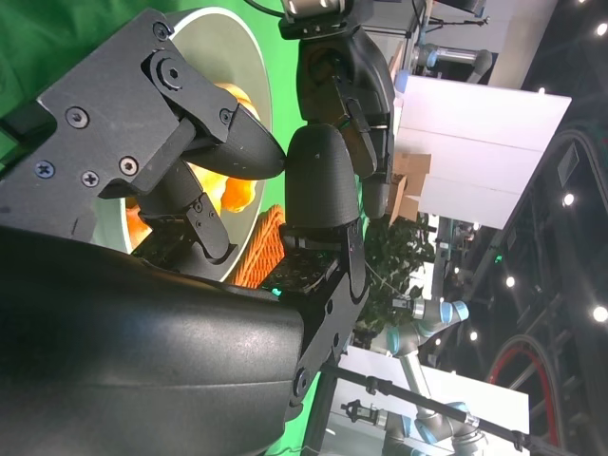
### How far into the scene is the point at column 355, row 55, counting from the camera?
Looks like 0.30 m.

### How far into the scene is the point at column 465, row 334, counting from the camera?
Looks like 5.11 m.

### How far into the scene is the point at column 506, row 296, counting from the camera?
Looks like 5.09 m.

